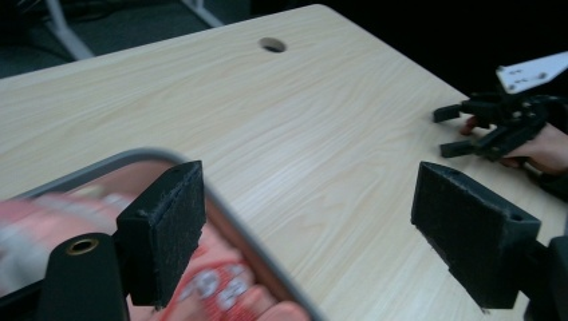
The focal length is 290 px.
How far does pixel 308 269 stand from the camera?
0.914 ft

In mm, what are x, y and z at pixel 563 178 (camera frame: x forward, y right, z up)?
(420, 406, -26)

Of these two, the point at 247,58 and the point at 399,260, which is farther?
the point at 247,58

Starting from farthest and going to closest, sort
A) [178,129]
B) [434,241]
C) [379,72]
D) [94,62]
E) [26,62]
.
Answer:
[26,62]
[379,72]
[94,62]
[178,129]
[434,241]

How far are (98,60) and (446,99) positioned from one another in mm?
576

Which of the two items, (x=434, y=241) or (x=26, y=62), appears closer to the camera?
(x=434, y=241)

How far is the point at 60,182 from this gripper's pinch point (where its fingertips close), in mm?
164

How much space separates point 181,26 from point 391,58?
1.480m

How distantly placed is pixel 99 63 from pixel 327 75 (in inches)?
13.22

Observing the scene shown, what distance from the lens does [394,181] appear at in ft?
1.249

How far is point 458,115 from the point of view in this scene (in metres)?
0.470

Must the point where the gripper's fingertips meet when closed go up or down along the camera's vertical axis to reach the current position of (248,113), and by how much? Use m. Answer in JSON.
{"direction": "up", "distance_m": 0.072}

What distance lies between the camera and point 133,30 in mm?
1552

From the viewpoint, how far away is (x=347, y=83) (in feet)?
1.621

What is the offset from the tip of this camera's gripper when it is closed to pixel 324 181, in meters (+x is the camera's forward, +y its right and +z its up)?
(0.236, 0.039, -0.017)

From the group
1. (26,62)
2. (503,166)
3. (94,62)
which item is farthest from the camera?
(26,62)

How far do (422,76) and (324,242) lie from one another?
1.443 ft

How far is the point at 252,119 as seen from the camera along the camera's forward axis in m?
0.385

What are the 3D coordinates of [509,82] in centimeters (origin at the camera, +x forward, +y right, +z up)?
(37.2, 29.1, 10.2)

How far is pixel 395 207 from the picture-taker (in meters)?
0.353

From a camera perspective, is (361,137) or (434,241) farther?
(361,137)

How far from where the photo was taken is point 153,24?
5.324 ft

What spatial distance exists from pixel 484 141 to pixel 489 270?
400 mm

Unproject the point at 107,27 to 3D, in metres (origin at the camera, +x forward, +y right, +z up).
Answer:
(1.514, -0.926, 0.702)

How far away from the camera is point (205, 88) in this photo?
1.304 feet

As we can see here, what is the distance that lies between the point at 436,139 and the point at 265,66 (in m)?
0.296

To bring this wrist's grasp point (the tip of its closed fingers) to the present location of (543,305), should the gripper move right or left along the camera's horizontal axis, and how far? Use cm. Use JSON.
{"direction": "right", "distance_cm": 4.7}
